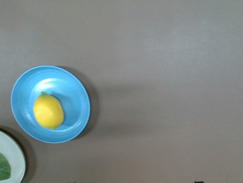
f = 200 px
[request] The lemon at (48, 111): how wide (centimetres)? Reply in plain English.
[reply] About 8.1 centimeters.
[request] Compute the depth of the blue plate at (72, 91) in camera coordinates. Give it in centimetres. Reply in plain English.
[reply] Estimated at 50.3 centimeters.
